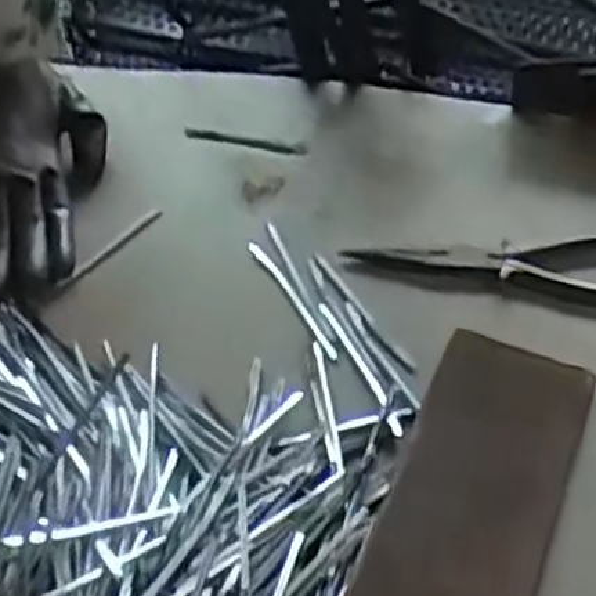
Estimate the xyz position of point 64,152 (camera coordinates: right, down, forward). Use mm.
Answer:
(-156, -97, 701)

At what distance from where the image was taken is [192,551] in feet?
1.654

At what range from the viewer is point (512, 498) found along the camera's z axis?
0.505m

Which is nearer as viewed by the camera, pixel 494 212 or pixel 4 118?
pixel 494 212

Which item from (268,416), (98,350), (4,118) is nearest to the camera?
(268,416)

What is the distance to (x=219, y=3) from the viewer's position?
809mm

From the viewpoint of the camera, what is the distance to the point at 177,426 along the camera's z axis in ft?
1.864

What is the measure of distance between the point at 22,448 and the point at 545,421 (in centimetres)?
28.0

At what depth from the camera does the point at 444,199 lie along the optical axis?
24.80 inches

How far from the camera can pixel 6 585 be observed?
0.481 metres

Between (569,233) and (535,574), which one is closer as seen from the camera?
(535,574)

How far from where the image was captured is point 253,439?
550 mm

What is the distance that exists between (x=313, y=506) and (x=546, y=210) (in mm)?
246

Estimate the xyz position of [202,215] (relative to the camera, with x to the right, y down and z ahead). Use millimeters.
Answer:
(-62, -54, 673)

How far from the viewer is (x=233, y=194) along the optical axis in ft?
2.244

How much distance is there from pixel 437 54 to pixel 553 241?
0.769 feet

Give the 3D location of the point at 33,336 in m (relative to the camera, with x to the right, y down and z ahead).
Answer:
(-0.156, 0.023, 0.621)

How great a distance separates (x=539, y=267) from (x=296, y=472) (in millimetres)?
198

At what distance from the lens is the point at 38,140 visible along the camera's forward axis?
27.35 inches

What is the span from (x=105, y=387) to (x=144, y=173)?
172 mm

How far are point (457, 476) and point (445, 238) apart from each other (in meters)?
0.171

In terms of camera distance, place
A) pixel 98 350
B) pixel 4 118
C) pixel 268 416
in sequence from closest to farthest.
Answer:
pixel 268 416, pixel 98 350, pixel 4 118

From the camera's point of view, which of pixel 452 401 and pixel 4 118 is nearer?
pixel 452 401
